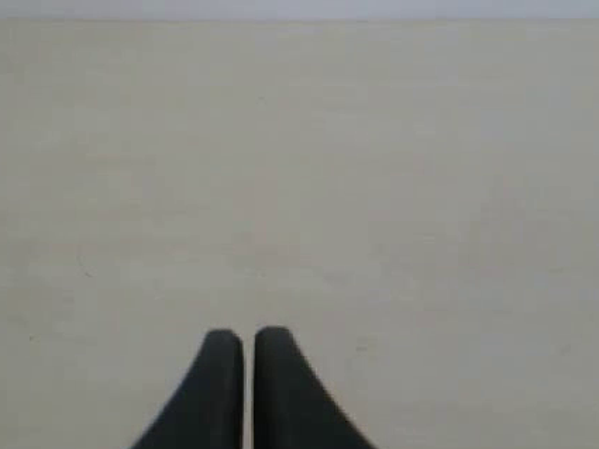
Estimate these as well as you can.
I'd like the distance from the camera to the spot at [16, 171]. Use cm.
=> 45.3
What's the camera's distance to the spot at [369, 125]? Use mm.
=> 508
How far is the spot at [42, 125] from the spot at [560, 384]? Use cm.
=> 37.8
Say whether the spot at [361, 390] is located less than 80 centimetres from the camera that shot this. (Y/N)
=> Y
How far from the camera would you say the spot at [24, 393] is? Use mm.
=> 317
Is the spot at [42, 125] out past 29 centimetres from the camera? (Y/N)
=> Y
